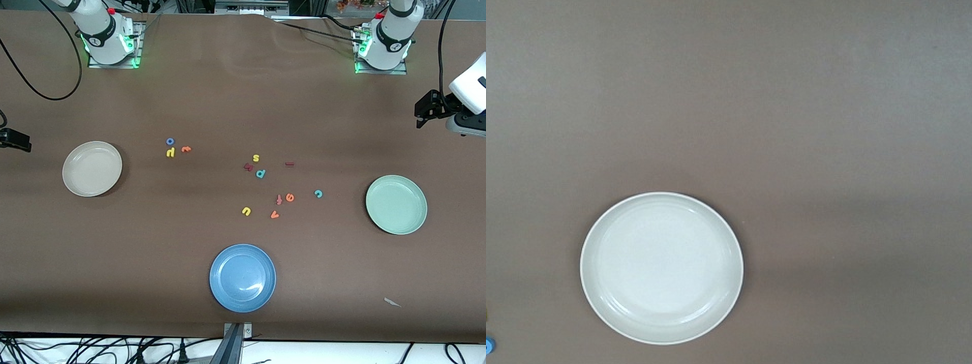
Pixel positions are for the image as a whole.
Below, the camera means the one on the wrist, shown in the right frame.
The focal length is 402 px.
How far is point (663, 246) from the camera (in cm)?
50.1
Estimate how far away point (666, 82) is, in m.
0.45
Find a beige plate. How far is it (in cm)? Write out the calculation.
Position in the image: (661, 267)
Opposite edges: (580, 268), (743, 268)
Span in pixels = 743 - 580 = 163 px
Physical span: about 20.0 cm
Depth = focal length * physical span / span in pixels = 402 * 20.0 / 163 = 49.3 cm
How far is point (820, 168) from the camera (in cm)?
47.9
